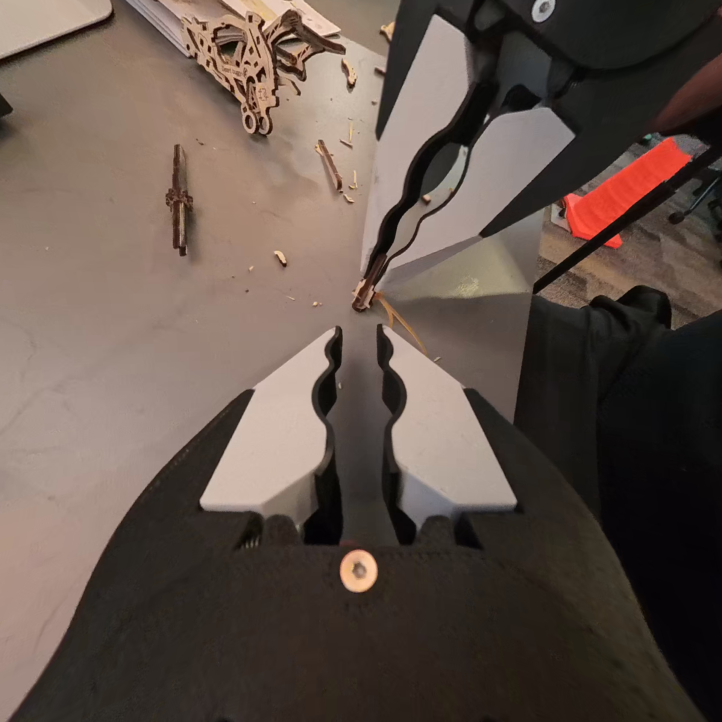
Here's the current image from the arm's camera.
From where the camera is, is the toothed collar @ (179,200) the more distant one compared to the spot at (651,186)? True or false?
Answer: false
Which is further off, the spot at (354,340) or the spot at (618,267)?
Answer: spot at (618,267)
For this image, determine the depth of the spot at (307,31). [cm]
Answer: 19.9
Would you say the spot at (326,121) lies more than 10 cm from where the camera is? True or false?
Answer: true
